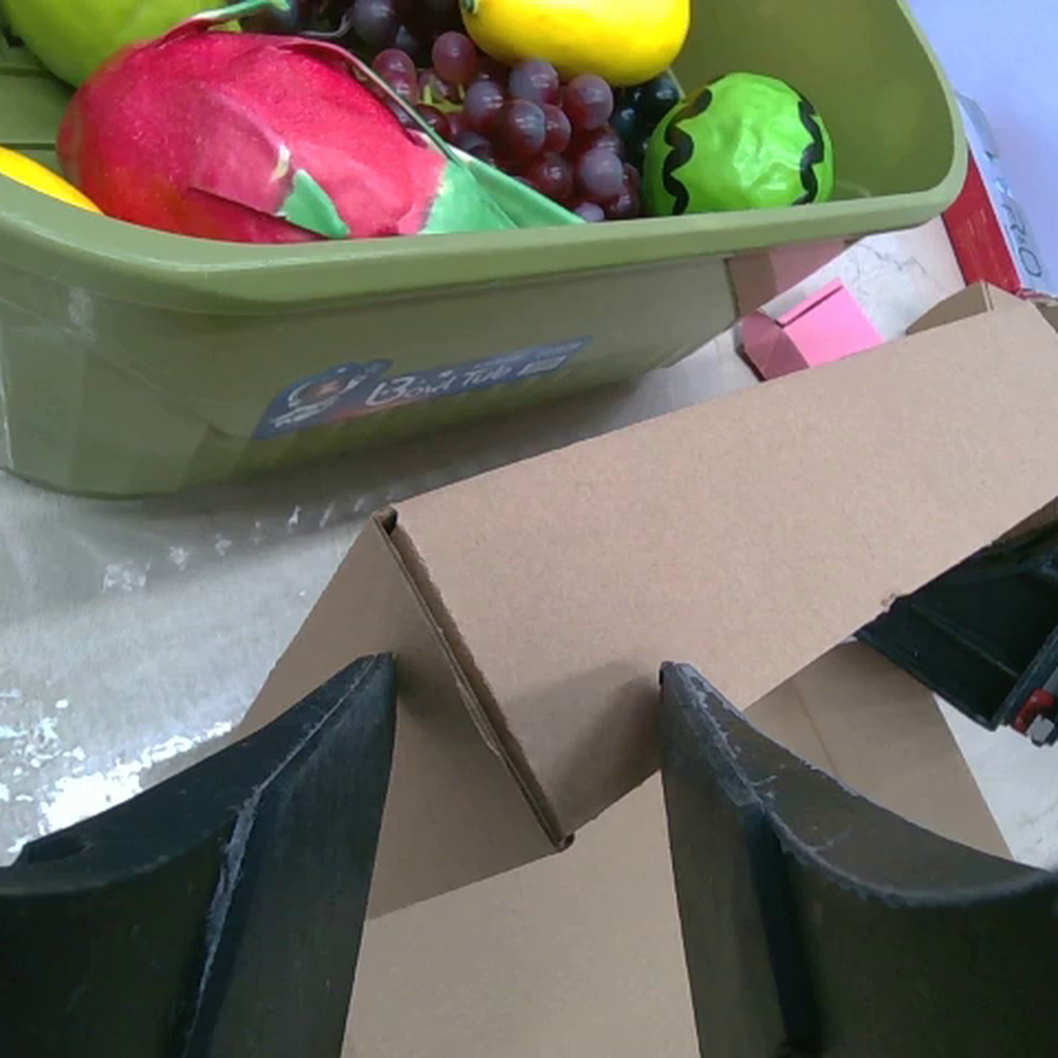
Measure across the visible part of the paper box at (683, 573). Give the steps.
Real span ≈ 5.8 cm
Opposite edges: (591, 442), (767, 692)
Apparent span = √((767 − 591)² + (692 − 442)²) = 306 px
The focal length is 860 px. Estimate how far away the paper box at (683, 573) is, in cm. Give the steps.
Distance from the camera = focal length × real span ÷ apparent span = 860 × 5.8 ÷ 306 = 16.3 cm
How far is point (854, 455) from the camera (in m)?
0.20
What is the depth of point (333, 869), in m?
0.11
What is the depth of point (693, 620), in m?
0.16
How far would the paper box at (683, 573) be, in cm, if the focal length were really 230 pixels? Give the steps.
Distance from the camera = focal length × real span ÷ apparent span = 230 × 5.8 ÷ 306 = 4.4 cm
